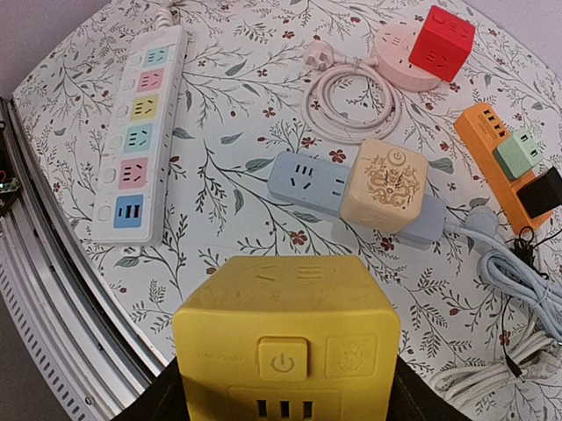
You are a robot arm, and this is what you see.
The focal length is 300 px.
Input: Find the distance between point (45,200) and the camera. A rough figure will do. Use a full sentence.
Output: Seen from the camera, point (45,200) lies at a depth of 32 cm.
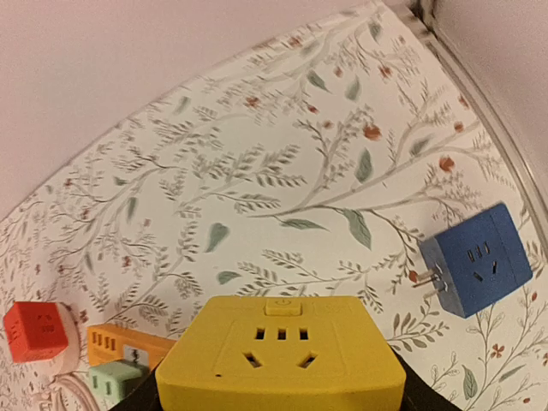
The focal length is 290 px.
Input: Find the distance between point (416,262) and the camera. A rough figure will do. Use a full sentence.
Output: Seen from the camera, point (416,262) lies at a depth of 22 cm.
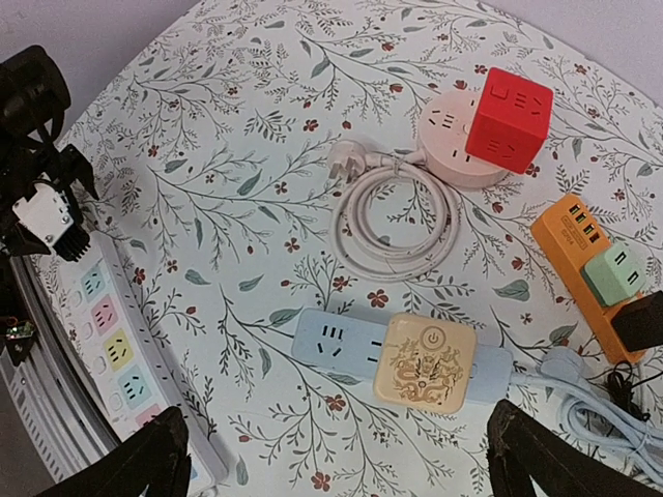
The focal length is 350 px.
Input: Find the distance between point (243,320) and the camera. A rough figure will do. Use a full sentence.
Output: Seen from the camera, point (243,320) lies at a depth of 31 cm.
